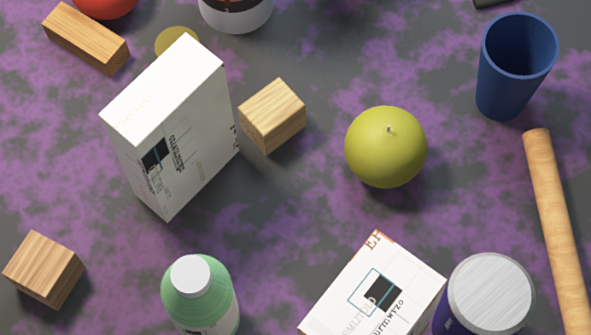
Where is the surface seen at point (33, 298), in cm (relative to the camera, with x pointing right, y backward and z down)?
(-23.2, -87.5, 11.6)

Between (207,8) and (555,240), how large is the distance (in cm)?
38.9

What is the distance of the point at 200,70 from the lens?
766mm

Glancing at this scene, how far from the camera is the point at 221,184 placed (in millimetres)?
914

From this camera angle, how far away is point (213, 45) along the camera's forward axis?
971 millimetres

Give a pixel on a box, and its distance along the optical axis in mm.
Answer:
(173,126), 773 mm

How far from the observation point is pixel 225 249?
0.890 metres

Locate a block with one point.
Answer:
(86, 38)

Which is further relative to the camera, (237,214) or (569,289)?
(237,214)

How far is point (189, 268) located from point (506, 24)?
0.355 metres

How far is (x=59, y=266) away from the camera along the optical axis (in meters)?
0.839

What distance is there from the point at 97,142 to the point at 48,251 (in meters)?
0.133

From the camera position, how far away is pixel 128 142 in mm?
749

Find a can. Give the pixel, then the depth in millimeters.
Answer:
(482, 308), 740 millimeters

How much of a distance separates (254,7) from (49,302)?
333 millimetres

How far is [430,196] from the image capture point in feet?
2.970

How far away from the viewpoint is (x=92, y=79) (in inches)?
37.75

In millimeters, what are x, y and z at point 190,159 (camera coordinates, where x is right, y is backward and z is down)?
(-90, -845, -7)
